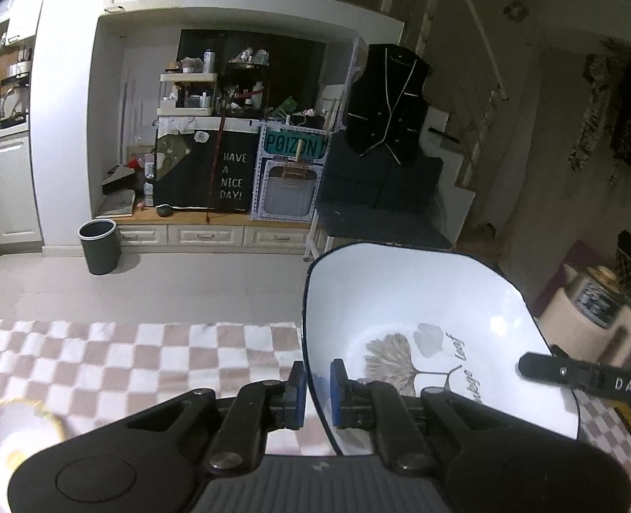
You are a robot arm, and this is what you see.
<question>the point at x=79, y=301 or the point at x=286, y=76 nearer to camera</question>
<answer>The point at x=79, y=301.</answer>
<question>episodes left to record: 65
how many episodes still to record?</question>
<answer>65 episodes</answer>
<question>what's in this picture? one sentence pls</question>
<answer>A black two-fingered gripper is at a dark-rimmed white dish on a checkered tablecloth, with a room with shelves and a staircase behind.</answer>
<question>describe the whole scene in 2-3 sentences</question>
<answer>A gripper reaches over a table with a checkered cloth, its fingers at the edge of a white dish that has a printed plant design and some lettering. Across the tiled floor there's an alcove with drawers, small shelves and a dark board with writing on it, plus a small bin nearby. A dark vest hangs near a staircase on the right.</answer>
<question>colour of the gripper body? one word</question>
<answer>Black</answer>
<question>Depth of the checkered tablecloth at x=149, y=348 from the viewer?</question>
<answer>373 mm.</answer>
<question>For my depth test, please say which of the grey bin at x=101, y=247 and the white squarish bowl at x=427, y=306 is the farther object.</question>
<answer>The grey bin.</answer>
